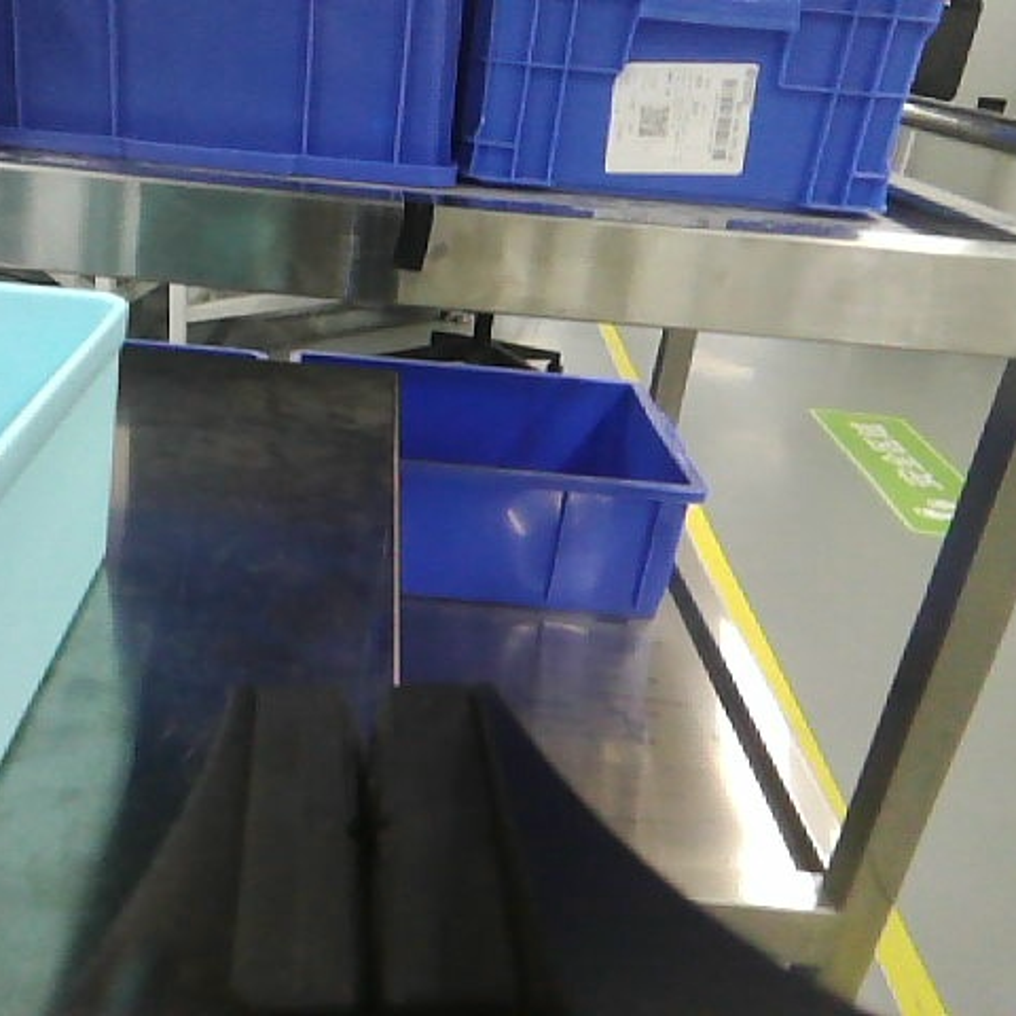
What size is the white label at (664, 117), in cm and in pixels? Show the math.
Actual size ≈ 9.3 cm
Opposite edges: (613, 116), (751, 120)
Size in pixels = √((751 − 613)² + (120 − 116)²) = 138 px
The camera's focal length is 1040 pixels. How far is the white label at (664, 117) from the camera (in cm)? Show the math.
Distance = focal length × actual size / size in pixels = 1040 × 9.3 / 138 = 70.1 cm
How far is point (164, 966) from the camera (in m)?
0.074
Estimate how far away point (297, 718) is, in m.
0.105
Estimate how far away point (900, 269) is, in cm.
56.3
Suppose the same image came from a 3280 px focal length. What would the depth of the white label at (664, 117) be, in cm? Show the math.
Distance = focal length × actual size / size in pixels = 3280 × 9.3 / 138 = 221.0 cm
